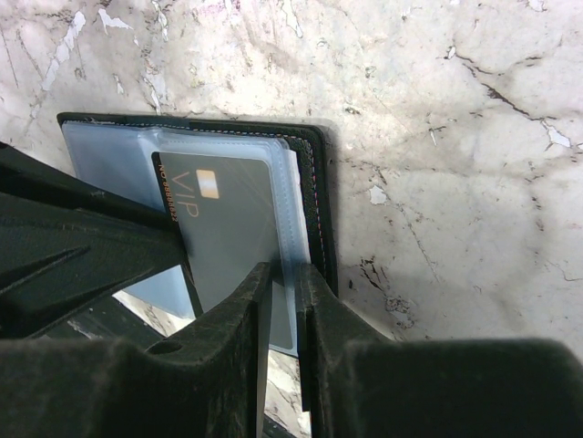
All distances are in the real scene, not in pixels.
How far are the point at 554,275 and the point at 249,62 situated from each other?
112 mm

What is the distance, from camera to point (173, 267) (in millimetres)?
184

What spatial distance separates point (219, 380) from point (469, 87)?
0.291ft

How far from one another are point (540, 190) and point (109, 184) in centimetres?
17.8

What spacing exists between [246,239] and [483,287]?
84 mm

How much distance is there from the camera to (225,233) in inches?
6.19

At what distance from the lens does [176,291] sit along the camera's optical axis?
7.68 inches

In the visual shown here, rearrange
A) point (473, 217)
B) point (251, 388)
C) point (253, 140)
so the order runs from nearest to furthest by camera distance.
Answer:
point (251, 388), point (473, 217), point (253, 140)

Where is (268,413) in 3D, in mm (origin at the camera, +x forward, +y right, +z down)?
(216, -13, 107)

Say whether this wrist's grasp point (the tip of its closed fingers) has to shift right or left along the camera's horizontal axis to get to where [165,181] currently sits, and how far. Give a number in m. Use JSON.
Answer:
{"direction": "left", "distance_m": 0.049}

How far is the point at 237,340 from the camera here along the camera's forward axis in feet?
0.261

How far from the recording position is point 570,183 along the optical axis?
9.3 cm

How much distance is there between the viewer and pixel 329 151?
128 millimetres

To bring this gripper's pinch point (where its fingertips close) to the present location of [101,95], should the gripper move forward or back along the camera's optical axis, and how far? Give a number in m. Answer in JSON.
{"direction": "forward", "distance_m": 0.037}

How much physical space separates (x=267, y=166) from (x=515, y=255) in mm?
79

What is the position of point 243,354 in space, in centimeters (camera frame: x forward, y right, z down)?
(7.9, -1.0, 2.7)

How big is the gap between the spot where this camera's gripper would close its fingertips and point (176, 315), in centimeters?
9.1

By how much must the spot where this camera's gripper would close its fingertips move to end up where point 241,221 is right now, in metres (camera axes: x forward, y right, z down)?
(0.000, -0.016, -0.018)

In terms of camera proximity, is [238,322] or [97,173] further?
[97,173]

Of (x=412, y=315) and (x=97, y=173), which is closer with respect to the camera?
(x=412, y=315)

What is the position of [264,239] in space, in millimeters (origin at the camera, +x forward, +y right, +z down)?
(148, -10, 8)

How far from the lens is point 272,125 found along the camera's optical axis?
0.133 m

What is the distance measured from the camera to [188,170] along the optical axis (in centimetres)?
15.1

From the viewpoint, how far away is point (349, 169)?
0.414ft

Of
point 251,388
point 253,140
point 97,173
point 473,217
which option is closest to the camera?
point 251,388

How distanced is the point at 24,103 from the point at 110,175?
9.5cm

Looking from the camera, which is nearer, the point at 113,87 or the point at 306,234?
the point at 306,234
